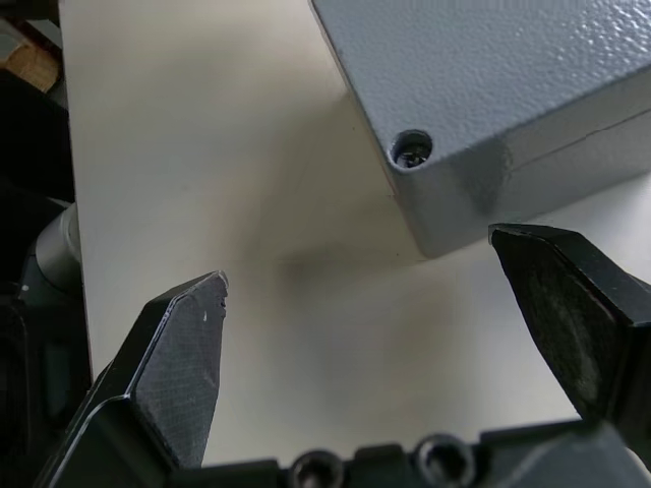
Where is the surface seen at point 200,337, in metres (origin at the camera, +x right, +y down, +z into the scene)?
(-0.027, 0.021, 0.084)

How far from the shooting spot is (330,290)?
0.126m

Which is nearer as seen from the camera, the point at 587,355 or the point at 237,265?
the point at 587,355

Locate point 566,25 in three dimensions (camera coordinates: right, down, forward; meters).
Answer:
(0.045, -0.040, 0.073)

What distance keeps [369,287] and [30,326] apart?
0.797 feet

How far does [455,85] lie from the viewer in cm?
7.6

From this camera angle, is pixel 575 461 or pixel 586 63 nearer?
pixel 575 461

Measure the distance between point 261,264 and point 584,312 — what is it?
0.098 meters

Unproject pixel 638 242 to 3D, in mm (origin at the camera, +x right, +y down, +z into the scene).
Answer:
(88, 1, 110)

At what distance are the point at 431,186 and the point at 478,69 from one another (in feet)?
0.078

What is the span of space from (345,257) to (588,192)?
73 millimetres

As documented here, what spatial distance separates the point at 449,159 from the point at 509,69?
2.1cm

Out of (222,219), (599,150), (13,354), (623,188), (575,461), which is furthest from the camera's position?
(13,354)

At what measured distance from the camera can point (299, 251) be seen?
0.445ft

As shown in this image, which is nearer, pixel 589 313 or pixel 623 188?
pixel 589 313

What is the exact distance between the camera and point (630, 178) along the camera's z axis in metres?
0.113

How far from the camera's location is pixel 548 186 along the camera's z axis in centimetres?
10.1

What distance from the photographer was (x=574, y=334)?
7.1cm

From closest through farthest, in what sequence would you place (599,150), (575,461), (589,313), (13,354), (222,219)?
1. (575,461)
2. (589,313)
3. (599,150)
4. (222,219)
5. (13,354)

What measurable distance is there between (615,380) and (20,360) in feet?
0.964

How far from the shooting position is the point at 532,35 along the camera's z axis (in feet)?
0.245

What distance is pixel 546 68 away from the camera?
72 millimetres

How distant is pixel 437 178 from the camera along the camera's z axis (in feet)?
0.261
